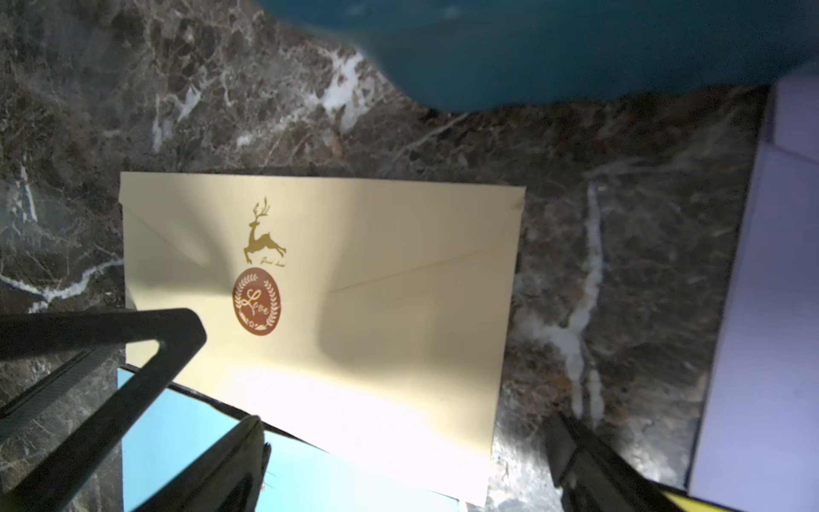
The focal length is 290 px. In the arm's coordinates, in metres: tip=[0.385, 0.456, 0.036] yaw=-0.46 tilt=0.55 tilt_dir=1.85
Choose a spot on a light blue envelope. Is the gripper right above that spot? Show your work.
Light blue envelope: at (186, 443)
Going straight down, the gripper lands at: (425, 397)
Gap right in the image ≈ -0.145 m
Gap up in the image ≈ -0.054 m
Image right, in the arm's axes = (cos(yaw), sin(yaw)) = (cos(-0.46), sin(-0.46)) = (0.896, -0.444)
Image up, in the arm's axes = (-sin(yaw), cos(yaw)) = (0.444, 0.896)
Move = gap right · image right + gap up · image up = -0.145 · (0.896, -0.444) + (-0.054) · (0.444, 0.896) = (-0.154, 0.016) m
New position = tip + move = (0.385, 0.456) + (-0.154, 0.016) = (0.231, 0.472) m
Distance to move = √((-0.154)² + 0.016²) = 0.155 m
Lined up (within 0.02 m)? 0.155 ≥ 0.02, so no
